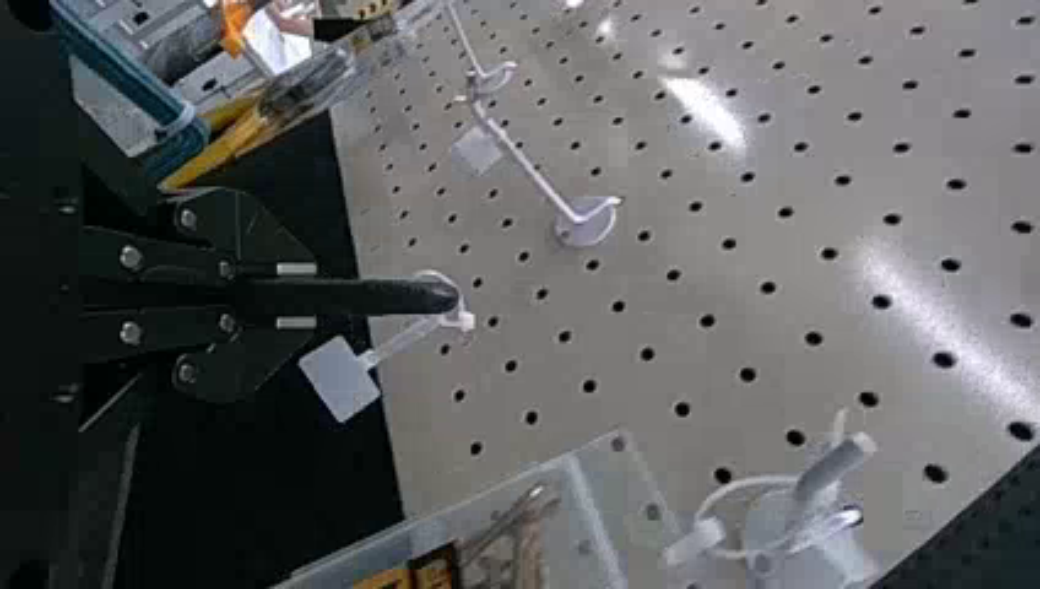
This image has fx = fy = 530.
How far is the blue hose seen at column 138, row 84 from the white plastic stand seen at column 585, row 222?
21.4cm
